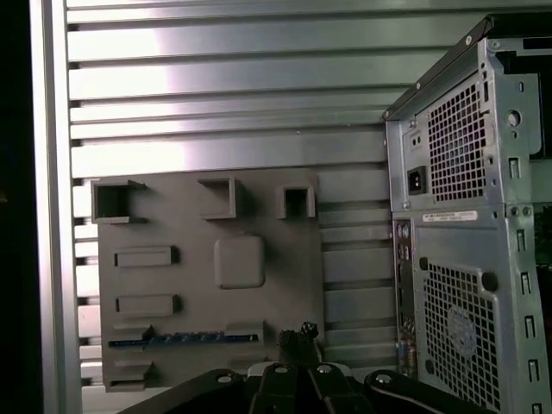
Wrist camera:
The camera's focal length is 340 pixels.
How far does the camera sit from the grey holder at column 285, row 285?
33.6 cm

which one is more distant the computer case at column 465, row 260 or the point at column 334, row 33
the point at column 334, row 33

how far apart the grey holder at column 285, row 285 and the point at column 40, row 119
29.7 cm

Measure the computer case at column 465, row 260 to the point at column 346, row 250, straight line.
14.0 cm

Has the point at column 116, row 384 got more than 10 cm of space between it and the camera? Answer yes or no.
yes

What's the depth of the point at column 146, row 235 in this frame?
33.4 cm

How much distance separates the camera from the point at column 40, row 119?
34.1 cm

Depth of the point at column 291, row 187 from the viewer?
30.2 cm

